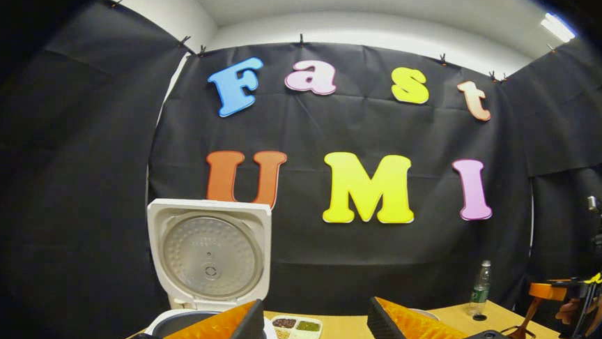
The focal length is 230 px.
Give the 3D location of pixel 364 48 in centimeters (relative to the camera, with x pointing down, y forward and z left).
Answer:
(-75.7, 100.0, -31.0)

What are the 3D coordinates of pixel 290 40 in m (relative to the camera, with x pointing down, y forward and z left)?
(-0.837, 1.059, 0.081)

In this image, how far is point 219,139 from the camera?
0.901 meters

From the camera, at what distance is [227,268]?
0.383 m

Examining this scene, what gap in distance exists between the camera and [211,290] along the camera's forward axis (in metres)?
0.368

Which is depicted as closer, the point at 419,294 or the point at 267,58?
the point at 419,294

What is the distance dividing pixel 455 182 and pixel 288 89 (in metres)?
0.851

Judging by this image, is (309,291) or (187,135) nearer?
(309,291)

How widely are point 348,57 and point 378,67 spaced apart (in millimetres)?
158

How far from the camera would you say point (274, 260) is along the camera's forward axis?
73.5cm

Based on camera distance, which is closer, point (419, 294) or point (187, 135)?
point (419, 294)

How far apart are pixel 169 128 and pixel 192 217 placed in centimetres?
73.1

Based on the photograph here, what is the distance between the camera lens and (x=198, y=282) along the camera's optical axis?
1.202ft

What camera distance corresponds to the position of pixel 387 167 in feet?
2.710

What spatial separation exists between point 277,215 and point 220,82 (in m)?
0.772

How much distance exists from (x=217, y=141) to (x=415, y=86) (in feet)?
3.111

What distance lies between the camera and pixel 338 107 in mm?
916

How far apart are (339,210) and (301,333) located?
0.501 metres

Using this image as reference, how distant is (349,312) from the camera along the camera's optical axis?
660 mm

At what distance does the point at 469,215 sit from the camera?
70.2 centimetres

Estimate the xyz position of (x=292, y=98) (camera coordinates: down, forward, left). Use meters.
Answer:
(-0.357, 0.943, 0.040)
